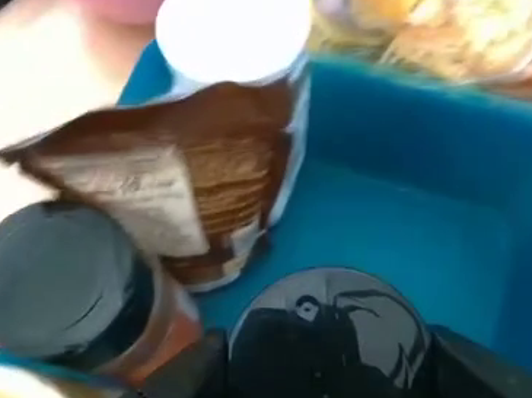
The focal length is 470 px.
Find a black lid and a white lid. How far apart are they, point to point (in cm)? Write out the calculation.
Black lid: pixel (330, 372), depth ≈ 8.9 cm
White lid: pixel (233, 35), depth ≈ 13.5 cm
Difference in the image plane ≈ 8.8 cm
Depth difference = 13.5 - 8.9 = 4.6 cm
Straight-line distance = sqrt(difference in the image plane^2 + depth difference^2) = sqrt(8.8^2 + 4.6^2) = 9.9 cm
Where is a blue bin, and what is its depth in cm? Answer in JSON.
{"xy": [454, 199], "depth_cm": 23.2}
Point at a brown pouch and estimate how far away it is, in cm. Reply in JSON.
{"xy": [175, 162], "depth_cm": 13.3}
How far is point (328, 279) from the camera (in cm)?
9.2
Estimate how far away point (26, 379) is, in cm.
10.7
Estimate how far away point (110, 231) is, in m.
0.12
